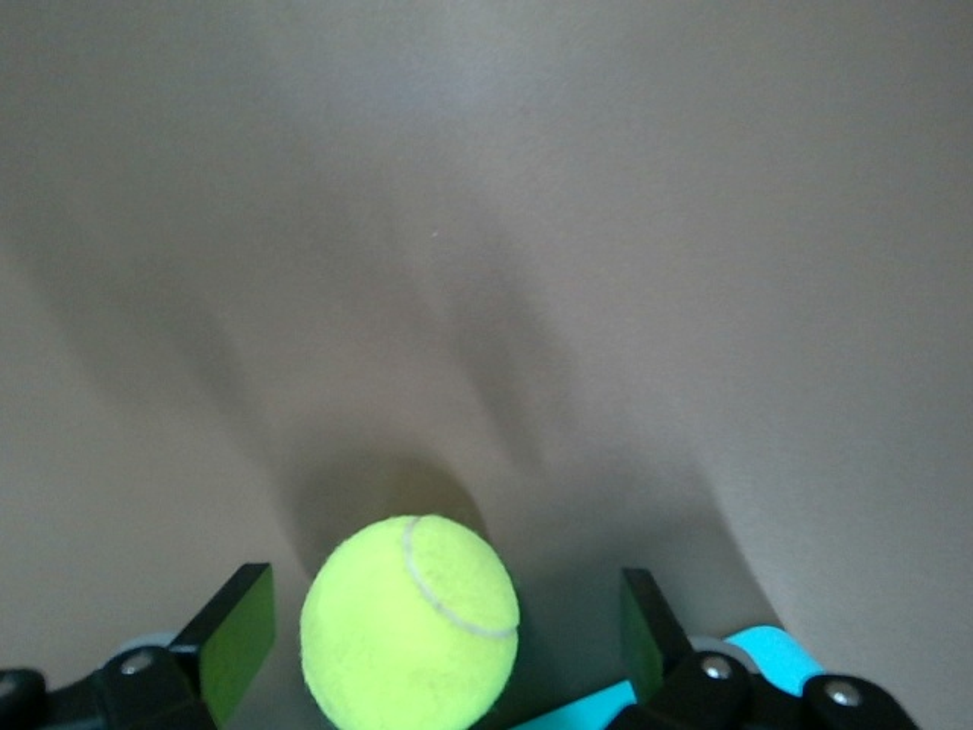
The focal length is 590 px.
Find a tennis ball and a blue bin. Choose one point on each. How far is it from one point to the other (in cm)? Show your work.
Tennis ball: pixel (411, 621), depth ≈ 14.6 cm
Blue bin: pixel (770, 656), depth ≈ 19.7 cm
Difference across the image ≈ 11.9 cm
Depth difference = 19.7 − 14.6 = 5.1 cm
Total distance = √(difference across the image² + depth difference²) = √(11.9² + 5.1²) = 12.9 cm
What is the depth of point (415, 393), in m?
0.20
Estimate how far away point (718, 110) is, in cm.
18.6
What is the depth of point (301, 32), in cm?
18.3
